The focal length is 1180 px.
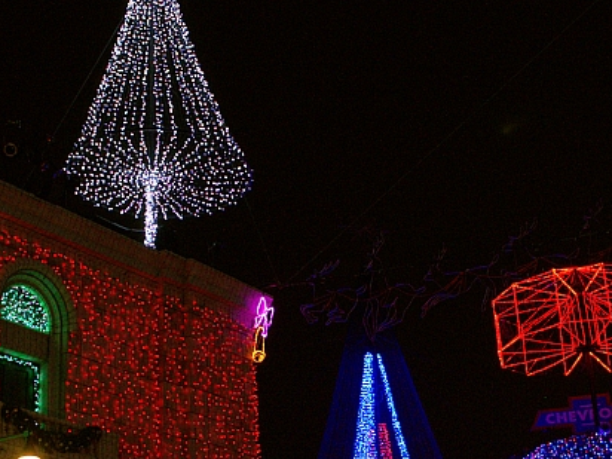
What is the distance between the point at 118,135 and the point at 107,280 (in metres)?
3.28

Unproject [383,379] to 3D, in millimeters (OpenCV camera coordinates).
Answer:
(2361, 4564, 35787)

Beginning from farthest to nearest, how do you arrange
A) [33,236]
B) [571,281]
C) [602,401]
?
[602,401]
[571,281]
[33,236]

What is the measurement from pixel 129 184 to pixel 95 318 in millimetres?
3189

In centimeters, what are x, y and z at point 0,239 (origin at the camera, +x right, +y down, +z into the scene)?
(-618, 21, 2370)

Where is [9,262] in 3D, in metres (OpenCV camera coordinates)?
(-6.03, 0.66, 23.77)

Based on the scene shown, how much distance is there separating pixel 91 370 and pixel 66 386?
2.93ft

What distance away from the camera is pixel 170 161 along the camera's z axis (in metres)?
25.5

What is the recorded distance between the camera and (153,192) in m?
26.2

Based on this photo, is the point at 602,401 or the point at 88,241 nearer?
the point at 88,241

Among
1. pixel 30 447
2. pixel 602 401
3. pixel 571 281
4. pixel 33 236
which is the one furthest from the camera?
pixel 602 401

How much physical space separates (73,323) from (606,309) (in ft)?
51.7

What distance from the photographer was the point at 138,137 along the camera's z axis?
2505cm

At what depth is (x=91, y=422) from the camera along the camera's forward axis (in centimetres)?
2434

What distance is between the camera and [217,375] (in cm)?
2813

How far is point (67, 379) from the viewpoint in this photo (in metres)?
24.0

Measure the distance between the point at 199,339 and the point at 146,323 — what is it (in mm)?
1740

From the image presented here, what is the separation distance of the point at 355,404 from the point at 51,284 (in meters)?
13.7

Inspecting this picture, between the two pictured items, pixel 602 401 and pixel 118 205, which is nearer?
pixel 118 205

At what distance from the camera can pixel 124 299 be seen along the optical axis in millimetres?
26209

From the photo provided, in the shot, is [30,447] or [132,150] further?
[132,150]

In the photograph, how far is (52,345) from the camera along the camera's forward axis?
24423 millimetres

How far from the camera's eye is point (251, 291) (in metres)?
29.6
